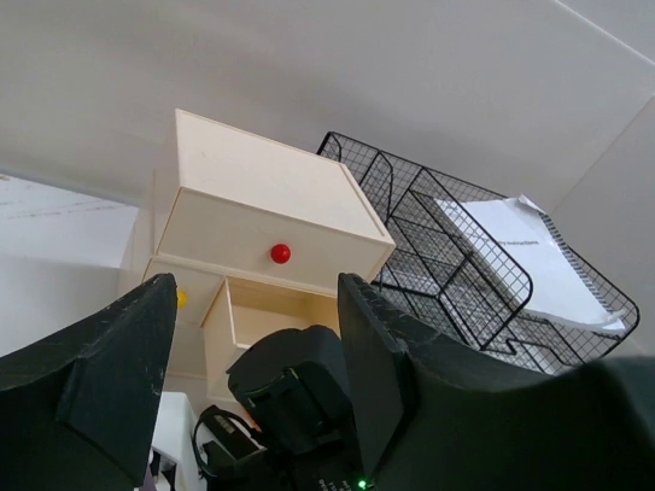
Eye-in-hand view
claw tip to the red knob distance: 30.0 centimetres
